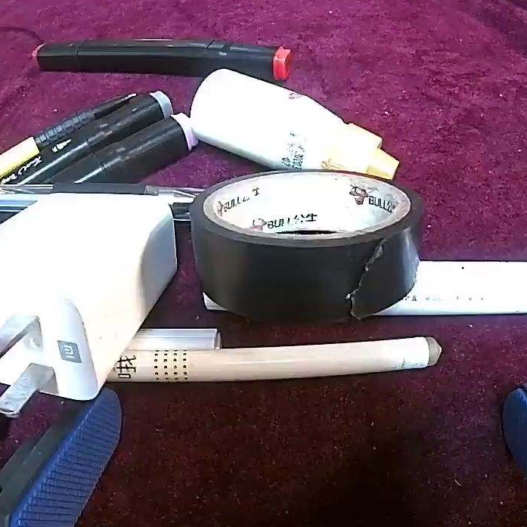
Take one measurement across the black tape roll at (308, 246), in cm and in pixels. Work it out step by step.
Real size ≈ 5.1 cm
Edge pixels: (193, 247), (420, 247)
Apparent size = 420 − 193 = 227 px
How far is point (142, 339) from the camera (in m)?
0.112
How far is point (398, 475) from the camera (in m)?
0.102
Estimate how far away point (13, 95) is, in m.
0.201
